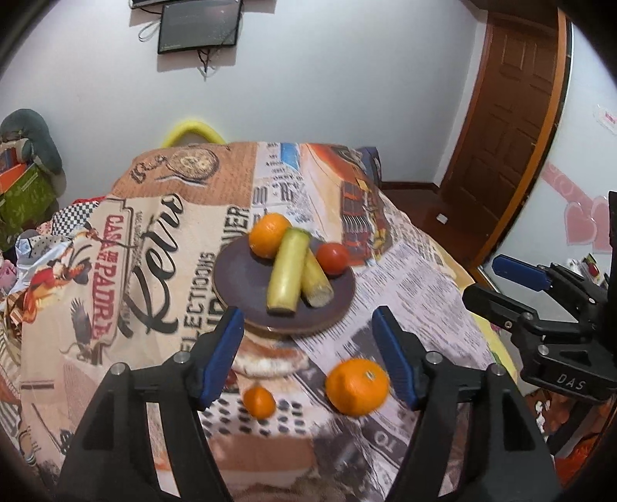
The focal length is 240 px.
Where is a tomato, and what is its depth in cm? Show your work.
Position in the image: (332, 258)
Edges: (317, 259), (349, 259)
Span in the image = 349 − 317 = 32 px
True span ≈ 4.5 cm
Depth = focal length × true span ÷ span in the image = 240 × 4.5 ÷ 32 = 33.8 cm
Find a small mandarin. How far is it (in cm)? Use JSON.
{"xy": [259, 402], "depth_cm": 17.7}
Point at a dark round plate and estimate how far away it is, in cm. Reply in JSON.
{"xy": [239, 270], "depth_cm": 31.6}
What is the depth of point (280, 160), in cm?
56.0
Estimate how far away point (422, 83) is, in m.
1.296
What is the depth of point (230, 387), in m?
0.205
